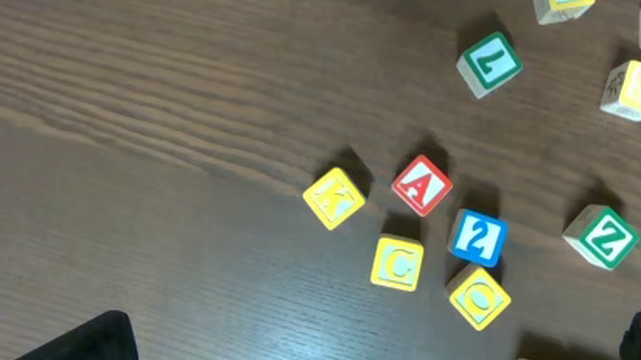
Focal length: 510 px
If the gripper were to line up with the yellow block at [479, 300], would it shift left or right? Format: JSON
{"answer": "right"}

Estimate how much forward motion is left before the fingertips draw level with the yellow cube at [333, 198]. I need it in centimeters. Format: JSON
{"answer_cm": 21.2}

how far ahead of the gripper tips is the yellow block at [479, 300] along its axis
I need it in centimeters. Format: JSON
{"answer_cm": 18.0}

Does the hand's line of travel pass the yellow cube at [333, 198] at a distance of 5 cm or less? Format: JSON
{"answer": false}

